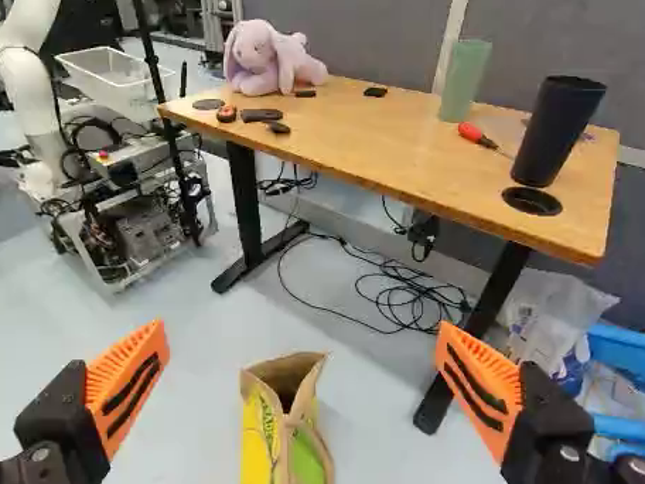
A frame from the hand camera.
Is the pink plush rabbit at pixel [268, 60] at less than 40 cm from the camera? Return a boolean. False
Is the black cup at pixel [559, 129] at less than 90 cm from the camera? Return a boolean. True
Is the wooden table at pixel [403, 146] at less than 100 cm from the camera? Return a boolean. True
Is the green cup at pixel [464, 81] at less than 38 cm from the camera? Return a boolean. False
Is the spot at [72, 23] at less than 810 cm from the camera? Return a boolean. True
